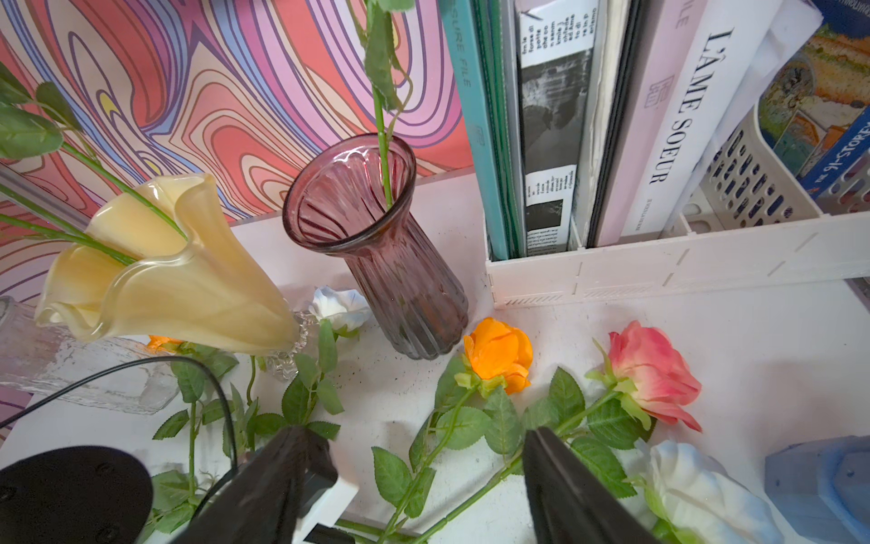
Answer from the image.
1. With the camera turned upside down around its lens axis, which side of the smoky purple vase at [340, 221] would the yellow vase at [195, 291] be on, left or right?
right
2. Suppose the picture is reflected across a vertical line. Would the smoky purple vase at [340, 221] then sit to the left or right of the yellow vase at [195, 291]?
left
